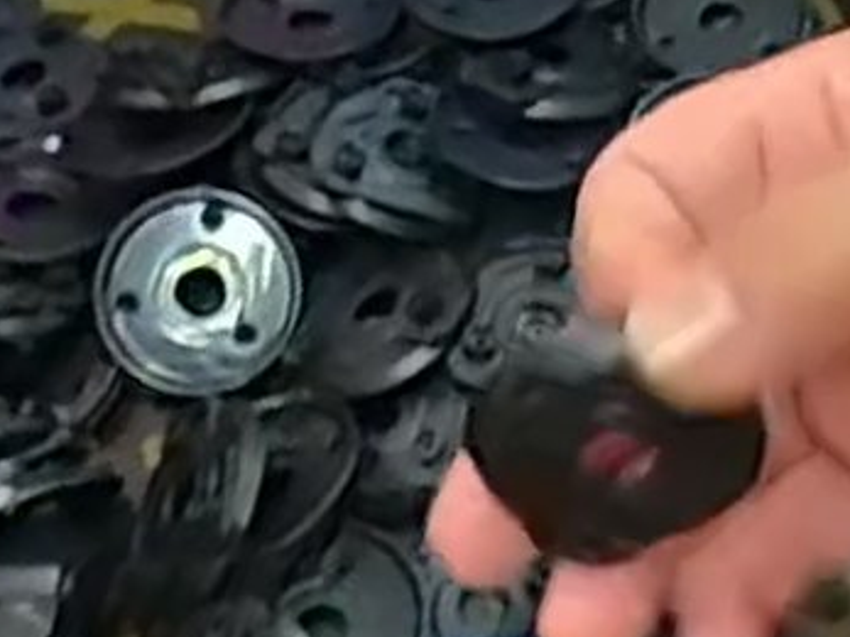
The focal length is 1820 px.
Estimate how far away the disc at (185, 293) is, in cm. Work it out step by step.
Opposite edges: (197, 186), (197, 401)
Physical size: about 4.6 cm
Apparent size = 401 - 186 = 215 px
Depth = focal length * physical size / apparent size = 1820 * 4.6 / 215 = 38.9 cm
